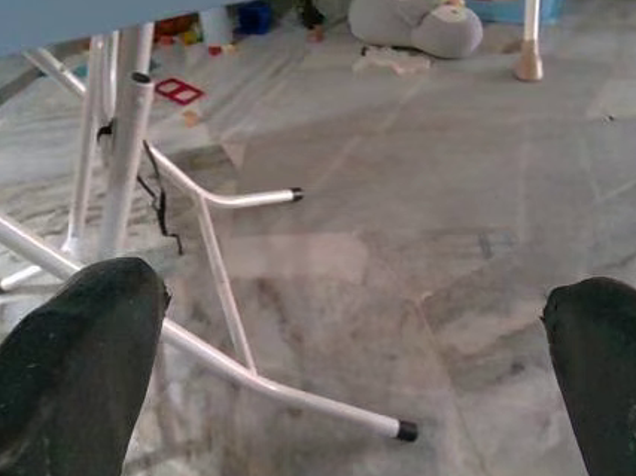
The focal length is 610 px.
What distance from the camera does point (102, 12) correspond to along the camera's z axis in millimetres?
231

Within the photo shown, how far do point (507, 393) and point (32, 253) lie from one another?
0.668m

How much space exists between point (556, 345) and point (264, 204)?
1121 millimetres

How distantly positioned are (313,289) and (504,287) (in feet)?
1.051

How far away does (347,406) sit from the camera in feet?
2.656

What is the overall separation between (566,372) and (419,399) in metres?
0.818

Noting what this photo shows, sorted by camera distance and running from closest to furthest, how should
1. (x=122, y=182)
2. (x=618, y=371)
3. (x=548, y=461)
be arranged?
(x=618, y=371)
(x=122, y=182)
(x=548, y=461)

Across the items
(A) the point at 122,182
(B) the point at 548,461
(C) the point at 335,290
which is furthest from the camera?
(C) the point at 335,290

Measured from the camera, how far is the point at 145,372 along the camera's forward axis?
0.093 metres

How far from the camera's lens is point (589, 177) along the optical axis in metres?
1.185

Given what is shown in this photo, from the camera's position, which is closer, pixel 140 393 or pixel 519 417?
pixel 140 393

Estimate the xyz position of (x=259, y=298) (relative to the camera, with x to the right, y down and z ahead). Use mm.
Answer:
(-100, 105, 1034)

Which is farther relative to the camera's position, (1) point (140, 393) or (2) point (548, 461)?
(2) point (548, 461)

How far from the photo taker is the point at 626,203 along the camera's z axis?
1126 millimetres

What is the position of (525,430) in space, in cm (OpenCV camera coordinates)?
(29.1, 27.1, 83.4)

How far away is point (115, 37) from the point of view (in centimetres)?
72.9

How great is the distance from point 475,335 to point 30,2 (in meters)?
0.840

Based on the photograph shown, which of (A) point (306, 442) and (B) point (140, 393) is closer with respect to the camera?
(B) point (140, 393)

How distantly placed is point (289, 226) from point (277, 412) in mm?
392

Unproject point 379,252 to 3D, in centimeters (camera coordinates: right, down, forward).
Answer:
(11.0, 2.7, 108.6)

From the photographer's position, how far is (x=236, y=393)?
908 millimetres

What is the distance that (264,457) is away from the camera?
83.7cm

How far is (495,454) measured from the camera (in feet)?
2.673
